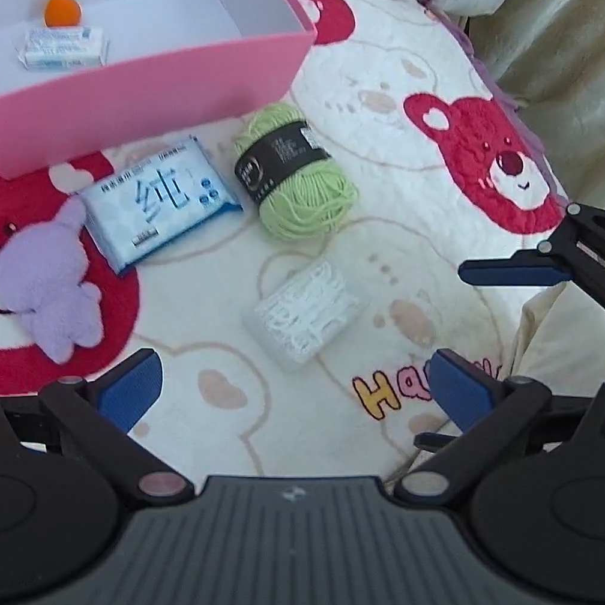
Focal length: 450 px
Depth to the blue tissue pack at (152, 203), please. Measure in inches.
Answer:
13.9 inches.
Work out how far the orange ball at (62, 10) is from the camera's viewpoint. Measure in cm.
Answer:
36.4 centimetres.
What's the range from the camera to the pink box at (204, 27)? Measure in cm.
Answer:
45.4 centimetres.
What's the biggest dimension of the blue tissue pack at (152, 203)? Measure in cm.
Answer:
12.0 centimetres.
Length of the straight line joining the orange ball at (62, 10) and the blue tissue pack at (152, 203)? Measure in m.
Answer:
0.236 metres.
